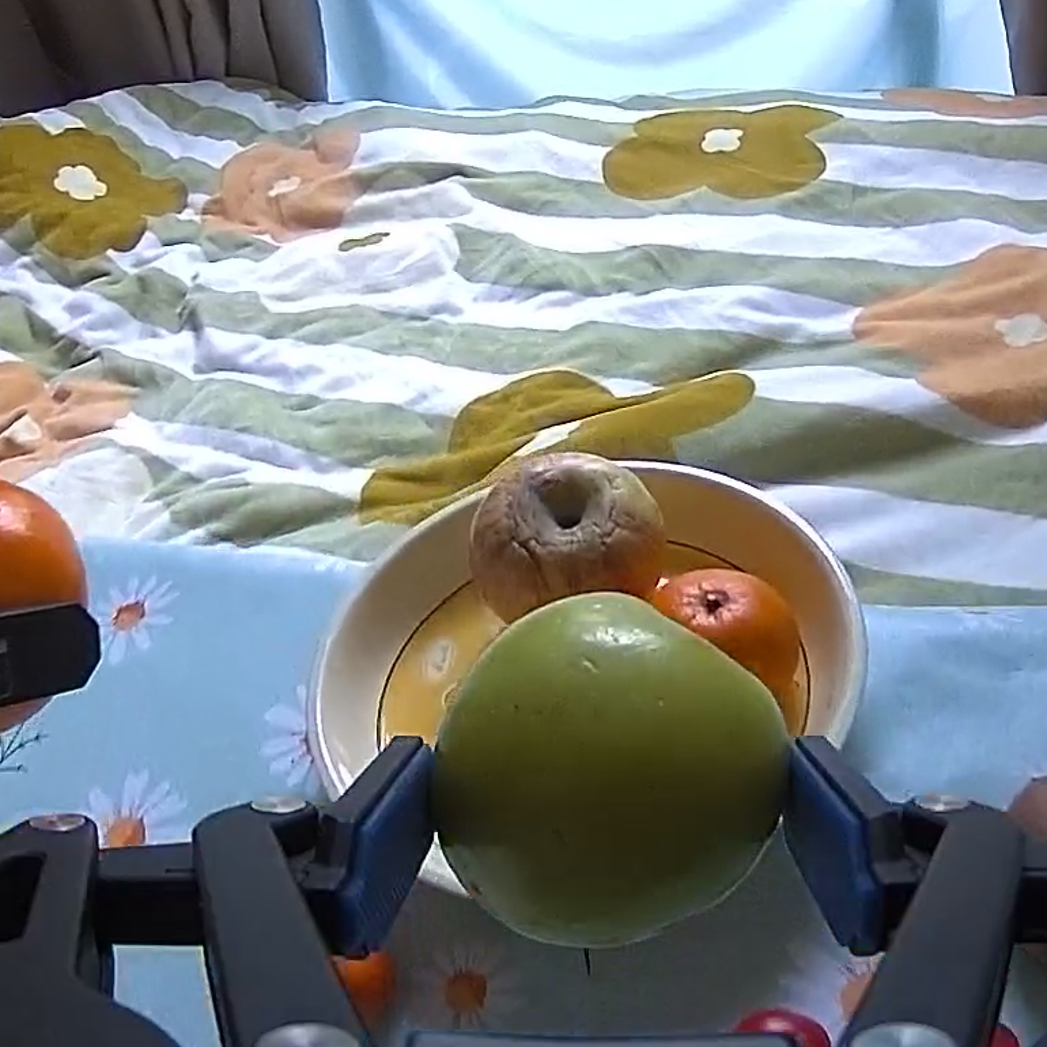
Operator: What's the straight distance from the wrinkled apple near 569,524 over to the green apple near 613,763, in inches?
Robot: 9.8 inches
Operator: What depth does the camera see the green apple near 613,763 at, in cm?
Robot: 12.1 centimetres
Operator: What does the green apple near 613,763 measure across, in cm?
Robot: 4.5 centimetres
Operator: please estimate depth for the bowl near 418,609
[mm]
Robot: 407 millimetres
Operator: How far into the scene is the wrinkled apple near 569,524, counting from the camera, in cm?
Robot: 36.8 centimetres
